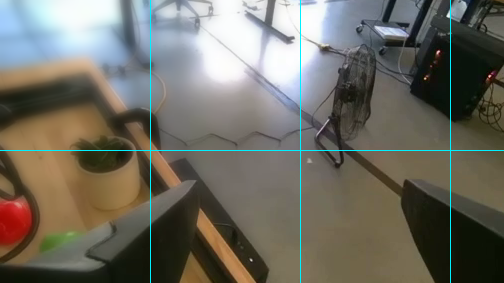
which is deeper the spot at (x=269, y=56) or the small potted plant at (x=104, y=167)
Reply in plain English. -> When the spot at (x=269, y=56) and the small potted plant at (x=104, y=167) are compared by camera distance, the farther is the spot at (x=269, y=56).
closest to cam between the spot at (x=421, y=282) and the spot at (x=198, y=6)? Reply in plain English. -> Out of the spot at (x=421, y=282) and the spot at (x=198, y=6), closest to the camera is the spot at (x=421, y=282).
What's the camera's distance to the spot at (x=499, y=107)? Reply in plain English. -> The picture puts the spot at (x=499, y=107) at a depth of 7.8 feet.
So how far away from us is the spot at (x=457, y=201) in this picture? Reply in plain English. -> The distance between the camera and the spot at (x=457, y=201) comes out to 0.3 feet.
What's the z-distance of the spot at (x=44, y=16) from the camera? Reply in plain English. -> From the lens, the spot at (x=44, y=16) is about 9.3 feet away.
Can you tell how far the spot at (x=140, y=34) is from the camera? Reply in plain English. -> The spot at (x=140, y=34) has a depth from the camera of 9.3 feet.
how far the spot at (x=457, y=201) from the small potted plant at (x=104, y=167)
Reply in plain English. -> The small potted plant at (x=104, y=167) lies at a distance from the spot at (x=457, y=201) of about 1.4 feet.
